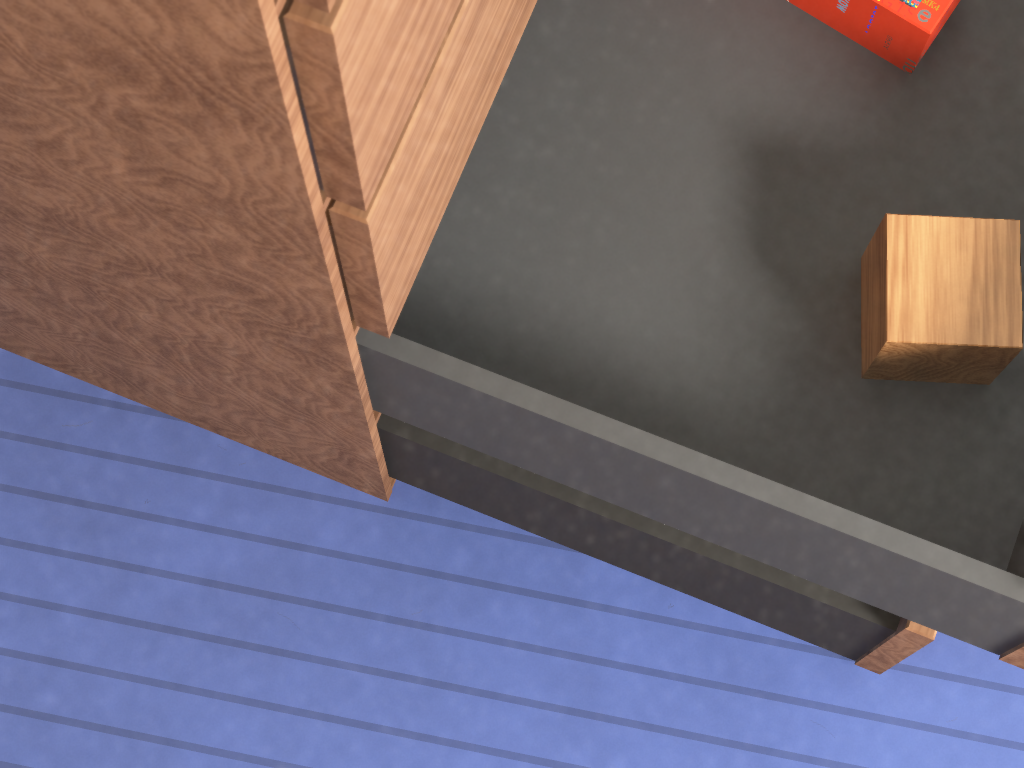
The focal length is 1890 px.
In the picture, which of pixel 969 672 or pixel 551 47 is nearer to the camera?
pixel 551 47

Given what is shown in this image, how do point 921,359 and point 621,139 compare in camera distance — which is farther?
point 621,139

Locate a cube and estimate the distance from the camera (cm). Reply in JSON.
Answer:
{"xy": [941, 299], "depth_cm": 70.5}

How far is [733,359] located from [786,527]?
0.10m

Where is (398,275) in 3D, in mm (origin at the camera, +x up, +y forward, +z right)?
(35, 603, -36)

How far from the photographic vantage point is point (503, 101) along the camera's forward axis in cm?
78.1

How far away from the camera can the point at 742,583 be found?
2.563 feet

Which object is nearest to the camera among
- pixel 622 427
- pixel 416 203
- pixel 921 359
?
pixel 416 203

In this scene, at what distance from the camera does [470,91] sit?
604 mm

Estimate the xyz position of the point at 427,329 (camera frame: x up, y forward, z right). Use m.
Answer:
(0.022, 0.754, -0.034)

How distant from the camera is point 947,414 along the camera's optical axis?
2.447 feet

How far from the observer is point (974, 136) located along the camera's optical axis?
0.78 meters

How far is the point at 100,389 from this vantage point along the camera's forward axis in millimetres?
876

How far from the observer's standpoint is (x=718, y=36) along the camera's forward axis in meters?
0.79

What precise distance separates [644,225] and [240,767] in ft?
0.97

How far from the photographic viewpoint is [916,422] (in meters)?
0.74

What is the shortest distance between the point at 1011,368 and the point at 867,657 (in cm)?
14.5

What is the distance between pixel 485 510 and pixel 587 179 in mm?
165
